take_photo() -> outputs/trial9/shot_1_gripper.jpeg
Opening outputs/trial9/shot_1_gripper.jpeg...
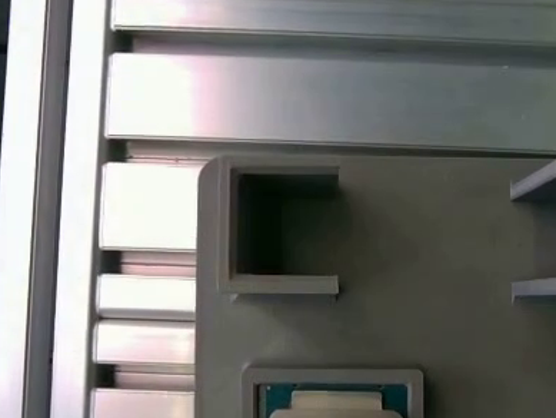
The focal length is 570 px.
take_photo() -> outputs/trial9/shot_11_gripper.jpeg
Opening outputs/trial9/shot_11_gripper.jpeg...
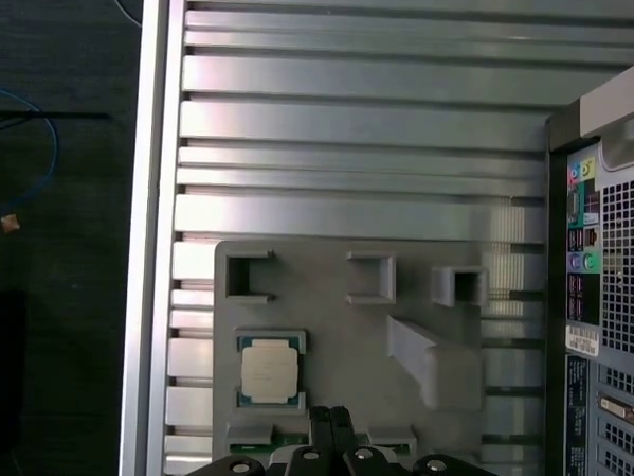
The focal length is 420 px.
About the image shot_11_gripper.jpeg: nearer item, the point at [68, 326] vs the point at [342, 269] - The point at [342, 269].
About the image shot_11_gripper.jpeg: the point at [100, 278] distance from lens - 119 cm.
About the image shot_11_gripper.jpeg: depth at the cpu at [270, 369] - 32 cm.
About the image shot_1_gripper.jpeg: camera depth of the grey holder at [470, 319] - 18 cm.
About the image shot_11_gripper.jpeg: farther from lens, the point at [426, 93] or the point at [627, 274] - The point at [426, 93].
